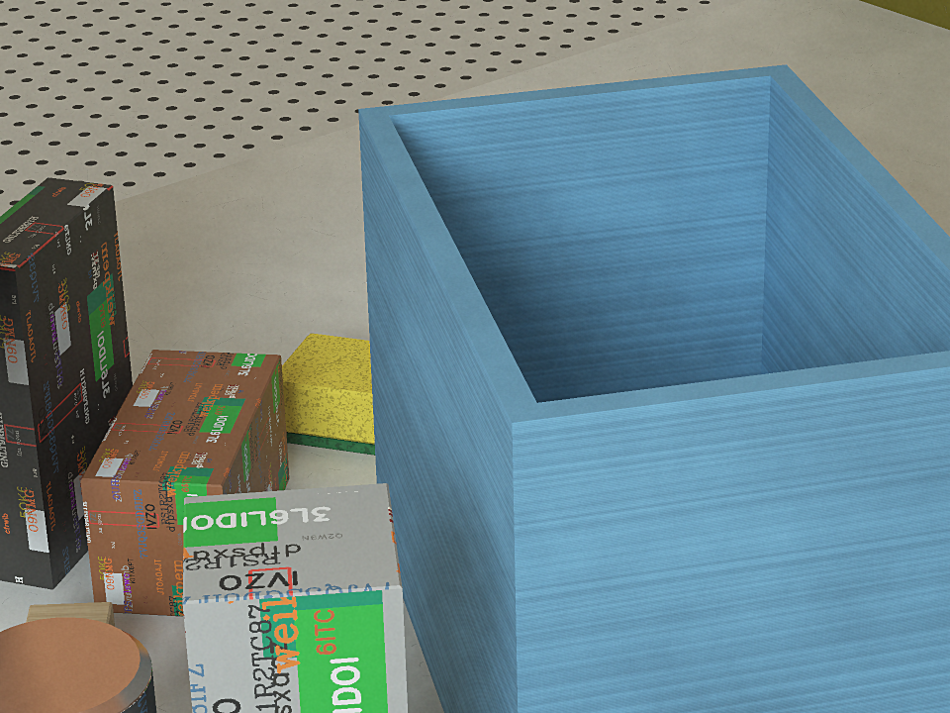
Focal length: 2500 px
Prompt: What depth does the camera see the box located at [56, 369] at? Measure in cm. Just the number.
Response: 114.8

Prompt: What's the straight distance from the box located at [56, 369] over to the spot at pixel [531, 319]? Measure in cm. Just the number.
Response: 22.1

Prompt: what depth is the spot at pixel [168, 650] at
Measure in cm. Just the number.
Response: 112.8

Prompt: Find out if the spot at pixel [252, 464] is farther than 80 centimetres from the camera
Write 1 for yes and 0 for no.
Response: 1

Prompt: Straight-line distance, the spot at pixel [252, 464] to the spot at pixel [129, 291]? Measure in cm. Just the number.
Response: 31.5

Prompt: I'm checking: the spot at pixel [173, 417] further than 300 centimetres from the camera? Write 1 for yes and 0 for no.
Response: 0

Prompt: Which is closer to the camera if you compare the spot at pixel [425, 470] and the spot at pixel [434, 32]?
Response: spot at pixel [425, 470]

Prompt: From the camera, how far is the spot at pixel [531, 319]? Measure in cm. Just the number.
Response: 116.7

